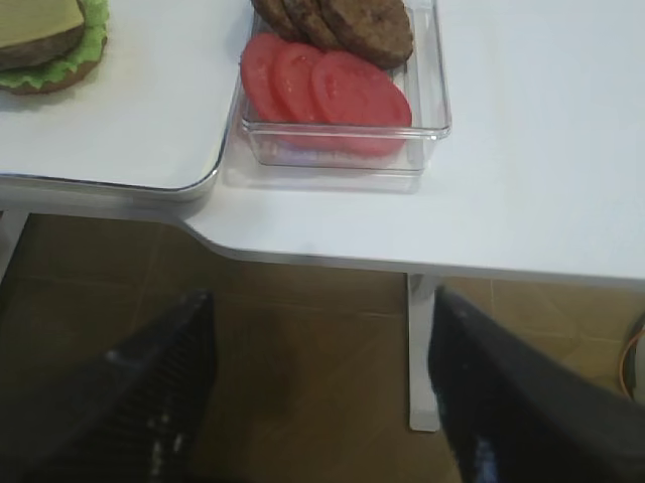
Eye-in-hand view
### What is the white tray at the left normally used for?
A tray like that is normally used for holding, carrying or serving food.

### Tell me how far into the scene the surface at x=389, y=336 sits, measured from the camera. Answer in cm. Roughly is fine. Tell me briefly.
I'd say 127 cm.

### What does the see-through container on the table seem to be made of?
It seems to be made of clear, hard plastic.

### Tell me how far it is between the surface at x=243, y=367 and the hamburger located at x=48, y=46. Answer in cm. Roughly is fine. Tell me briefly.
Straight line: 101 cm.

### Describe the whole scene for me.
A white table holds a clear container with red tomato slices and browned round pieces that look like patties, and to its left is a white tray with a partly built burger on lettuce. Below the table edge is a brown floor with a pale table leg. Two dark, blurry gripper fingers reach in from the bottom of the photo.

